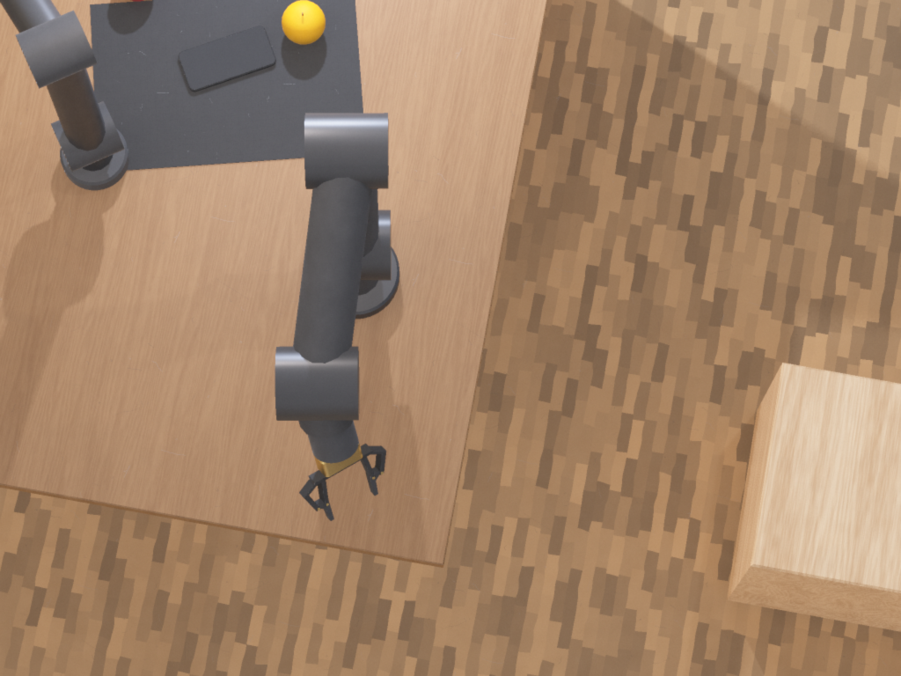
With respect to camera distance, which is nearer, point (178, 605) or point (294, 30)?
point (294, 30)

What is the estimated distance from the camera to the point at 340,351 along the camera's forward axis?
3981 millimetres

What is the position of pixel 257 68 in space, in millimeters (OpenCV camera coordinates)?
(-312, -436, 4532)

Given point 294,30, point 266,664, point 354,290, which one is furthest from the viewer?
point 266,664

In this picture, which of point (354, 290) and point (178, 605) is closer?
point (354, 290)

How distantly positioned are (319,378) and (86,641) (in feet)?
4.614

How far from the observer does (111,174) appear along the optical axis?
4457 millimetres

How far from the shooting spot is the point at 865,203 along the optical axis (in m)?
5.405

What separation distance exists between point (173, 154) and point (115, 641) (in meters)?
1.107

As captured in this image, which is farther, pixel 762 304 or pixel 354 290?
pixel 762 304

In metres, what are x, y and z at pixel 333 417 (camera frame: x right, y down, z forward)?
(-0.168, 0.114, 3.995)

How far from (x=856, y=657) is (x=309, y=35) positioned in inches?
63.39

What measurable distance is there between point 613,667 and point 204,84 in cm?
140.0

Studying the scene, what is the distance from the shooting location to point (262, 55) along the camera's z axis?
14.886 feet

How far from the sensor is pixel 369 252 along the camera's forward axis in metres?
4.230

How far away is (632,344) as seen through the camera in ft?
17.493

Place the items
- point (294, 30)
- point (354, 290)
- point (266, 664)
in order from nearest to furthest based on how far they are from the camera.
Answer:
point (354, 290) < point (294, 30) < point (266, 664)

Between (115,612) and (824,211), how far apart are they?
1.552 meters

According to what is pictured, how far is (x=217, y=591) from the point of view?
5209mm

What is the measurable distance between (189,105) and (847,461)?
4.299 ft

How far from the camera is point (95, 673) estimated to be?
16.958 ft

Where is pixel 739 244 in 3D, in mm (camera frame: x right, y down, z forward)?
(555, -180, 5383)

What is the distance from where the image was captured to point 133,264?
4.459 m
